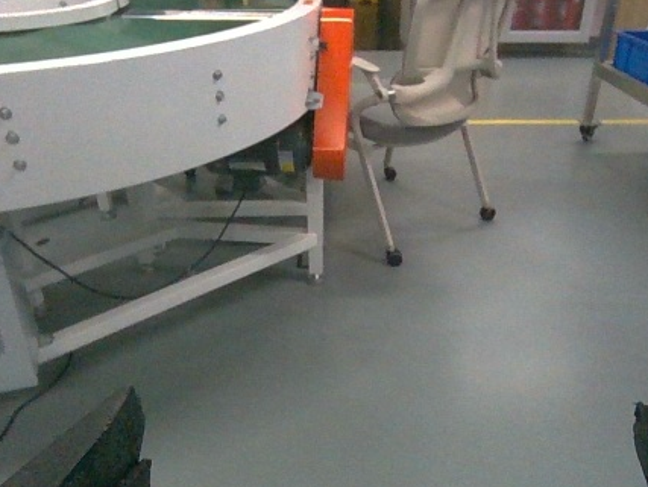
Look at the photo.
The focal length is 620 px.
- lens-to-spot at pixel (396, 108) distance (cm): 187
- the spot at pixel (105, 417) / the spot at pixel (416, 17) distance (cm): 175
- the spot at pixel (416, 17) z distance from camera (cm): 169
- greater camera distance (the spot at pixel (275, 29), the spot at pixel (84, 437)): spot at pixel (275, 29)
- the spot at pixel (150, 240) vs the spot at pixel (228, 144) nearer: spot at pixel (228, 144)
- the spot at pixel (105, 417) depth value (cm): 9
